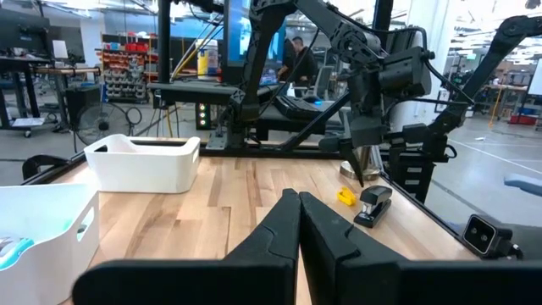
Query: Do you know how far the fingertips are from the white bin at 157,162? Report lengths in centimetres.
Result: 33.4 centimeters
